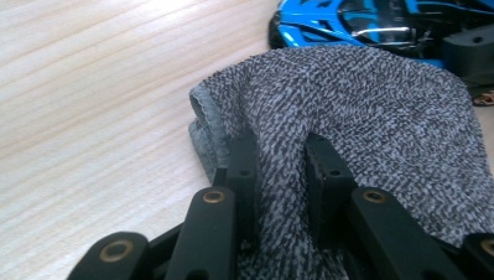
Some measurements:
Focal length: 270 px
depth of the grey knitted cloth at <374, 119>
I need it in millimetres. The z-distance from the camera to the grey knitted cloth at <374, 119> is 93 millimetres.
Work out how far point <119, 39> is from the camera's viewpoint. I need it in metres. The distance between the lens and point <119, 39> is 0.141 metres.
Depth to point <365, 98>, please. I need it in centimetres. Relative to the camera, point <365, 98> sits at a depth of 9.3 centimetres.
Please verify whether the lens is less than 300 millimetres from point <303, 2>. Yes
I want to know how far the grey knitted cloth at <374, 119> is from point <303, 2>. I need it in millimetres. Between the grey knitted cloth at <374, 119> and point <303, 2>, the distance is 80 millimetres.
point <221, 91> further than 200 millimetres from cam No
